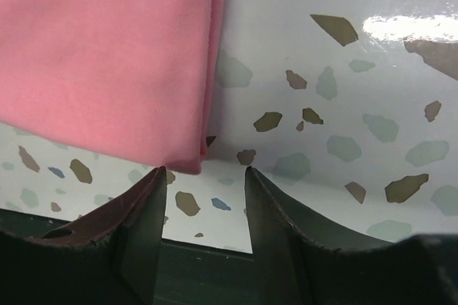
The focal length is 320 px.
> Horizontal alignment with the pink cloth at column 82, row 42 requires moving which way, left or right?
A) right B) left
B)
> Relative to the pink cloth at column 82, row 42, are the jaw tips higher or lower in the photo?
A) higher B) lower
B)
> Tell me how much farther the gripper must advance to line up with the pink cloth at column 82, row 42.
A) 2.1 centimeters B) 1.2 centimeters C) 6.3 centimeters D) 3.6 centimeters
D)
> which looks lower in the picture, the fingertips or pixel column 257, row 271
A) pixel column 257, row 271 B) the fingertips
A)
